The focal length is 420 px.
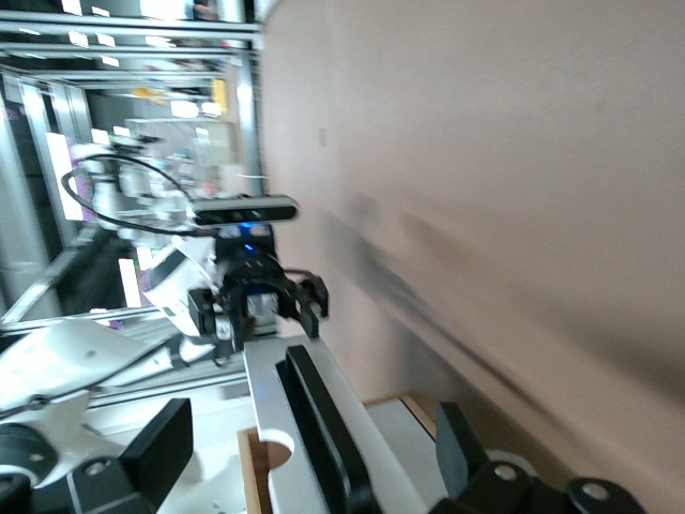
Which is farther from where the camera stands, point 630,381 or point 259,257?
point 259,257

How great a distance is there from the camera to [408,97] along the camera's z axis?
415 millimetres

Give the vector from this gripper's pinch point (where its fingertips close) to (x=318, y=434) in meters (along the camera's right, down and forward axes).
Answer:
(-0.006, 0.053, 0.100)

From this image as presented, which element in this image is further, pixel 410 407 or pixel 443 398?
pixel 410 407

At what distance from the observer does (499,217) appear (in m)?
0.31

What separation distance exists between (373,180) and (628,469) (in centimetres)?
38.9

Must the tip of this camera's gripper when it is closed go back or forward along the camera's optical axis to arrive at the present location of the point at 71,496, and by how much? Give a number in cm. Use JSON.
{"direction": "back", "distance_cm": 6.9}

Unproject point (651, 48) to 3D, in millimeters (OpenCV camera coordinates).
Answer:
(143, -98, 192)

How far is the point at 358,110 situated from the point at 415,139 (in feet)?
0.53

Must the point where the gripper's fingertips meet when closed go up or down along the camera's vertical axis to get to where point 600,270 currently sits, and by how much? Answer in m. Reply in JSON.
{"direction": "up", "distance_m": 0.053}

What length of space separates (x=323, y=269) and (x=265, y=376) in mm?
478

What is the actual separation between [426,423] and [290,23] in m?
0.77

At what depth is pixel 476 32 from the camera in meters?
0.30

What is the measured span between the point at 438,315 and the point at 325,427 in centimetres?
20.8

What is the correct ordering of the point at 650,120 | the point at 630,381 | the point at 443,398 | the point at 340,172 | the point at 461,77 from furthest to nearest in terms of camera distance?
1. the point at 340,172
2. the point at 443,398
3. the point at 461,77
4. the point at 630,381
5. the point at 650,120

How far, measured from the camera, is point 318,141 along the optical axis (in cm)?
74.0

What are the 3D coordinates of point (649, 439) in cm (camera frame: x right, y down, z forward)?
(16.0, 9.5, 21.7)

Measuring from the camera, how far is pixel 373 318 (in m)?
0.59

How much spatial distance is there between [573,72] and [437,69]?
0.487 feet

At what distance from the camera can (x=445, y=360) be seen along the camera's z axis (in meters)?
0.41

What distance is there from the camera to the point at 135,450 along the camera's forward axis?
11.3cm

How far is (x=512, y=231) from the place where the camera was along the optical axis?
296 millimetres

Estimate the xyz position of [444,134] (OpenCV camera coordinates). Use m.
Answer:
(0.087, -0.109, 0.361)

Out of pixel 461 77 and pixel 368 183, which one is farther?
pixel 368 183

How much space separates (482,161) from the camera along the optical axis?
12.50 inches

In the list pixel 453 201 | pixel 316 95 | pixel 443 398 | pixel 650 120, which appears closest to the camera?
pixel 650 120

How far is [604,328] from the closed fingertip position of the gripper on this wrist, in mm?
174
